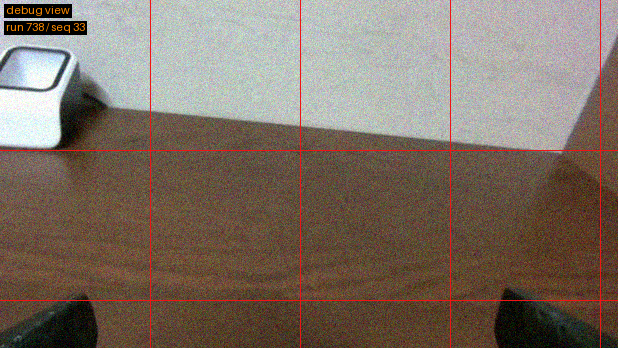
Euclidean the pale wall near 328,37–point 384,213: 10.5 in.
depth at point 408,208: 18.3 in.
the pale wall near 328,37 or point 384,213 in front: Point 384,213.
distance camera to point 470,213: 18.7 in.
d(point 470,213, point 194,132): 14.6 in.
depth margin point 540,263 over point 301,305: 3.9 in.
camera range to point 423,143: 25.1 in.
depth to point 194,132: 21.7 in.
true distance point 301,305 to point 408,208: 8.1 in.
